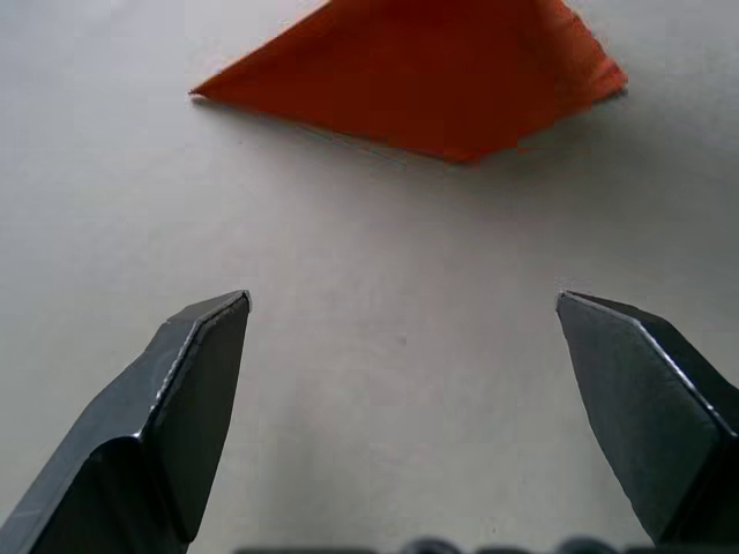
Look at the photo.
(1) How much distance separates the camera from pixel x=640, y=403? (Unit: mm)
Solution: 71
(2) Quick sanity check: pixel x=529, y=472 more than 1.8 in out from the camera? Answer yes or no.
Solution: yes
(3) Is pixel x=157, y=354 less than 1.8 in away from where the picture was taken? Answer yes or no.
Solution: no
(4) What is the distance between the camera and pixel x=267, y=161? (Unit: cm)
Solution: 15.3
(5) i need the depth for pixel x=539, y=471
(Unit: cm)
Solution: 11.0
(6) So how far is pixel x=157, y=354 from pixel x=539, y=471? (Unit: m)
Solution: 0.092
